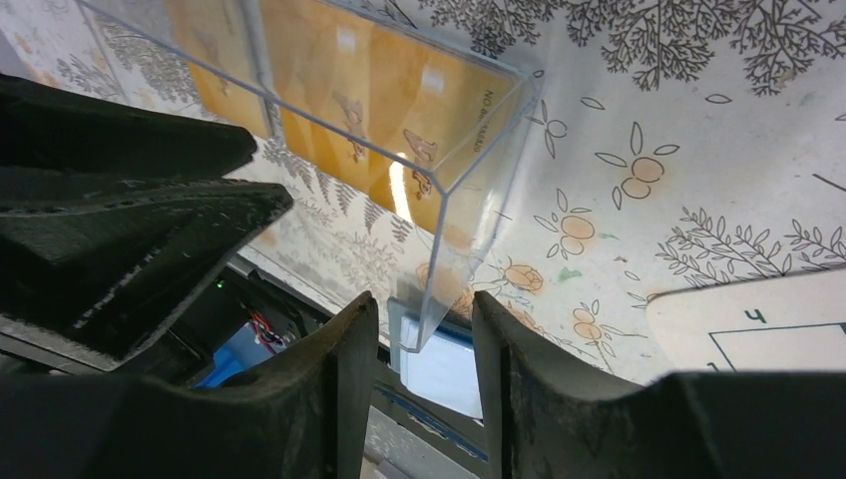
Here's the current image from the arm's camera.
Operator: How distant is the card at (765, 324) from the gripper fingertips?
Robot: 0.117 m.
